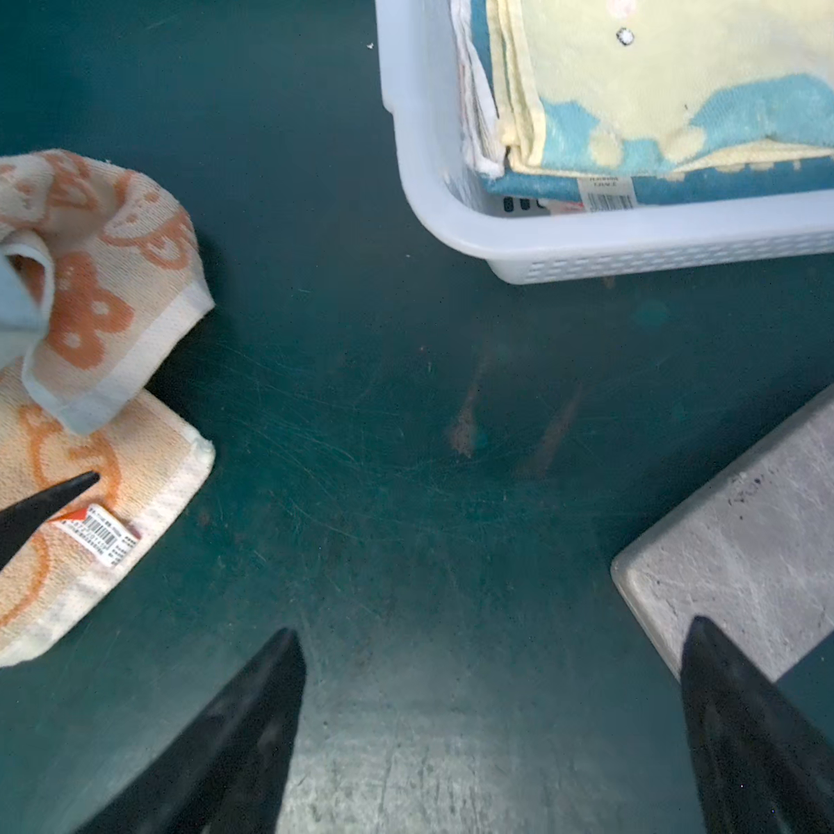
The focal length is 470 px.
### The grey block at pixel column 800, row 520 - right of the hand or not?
Yes

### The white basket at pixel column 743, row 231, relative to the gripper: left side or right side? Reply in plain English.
I'm going with right.

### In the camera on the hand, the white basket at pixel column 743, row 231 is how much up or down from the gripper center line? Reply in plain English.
Nudge it 5.7 centimeters up.

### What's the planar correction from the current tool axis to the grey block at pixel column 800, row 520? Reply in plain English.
Shift 14.2 centimeters right and 5.0 centimeters down.

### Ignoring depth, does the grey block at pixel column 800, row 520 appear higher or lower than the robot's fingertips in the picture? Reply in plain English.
In the picture, the grey block at pixel column 800, row 520 appears higher than the robot's fingertips.

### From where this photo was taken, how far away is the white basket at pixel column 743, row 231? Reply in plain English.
Maybe 17.2 centimeters.

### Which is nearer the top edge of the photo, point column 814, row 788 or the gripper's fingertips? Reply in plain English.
The gripper's fingertips are closer to the top edge than point column 814, row 788.

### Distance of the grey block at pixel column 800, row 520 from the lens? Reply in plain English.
Roughly 20.0 centimeters from the viewpoint.

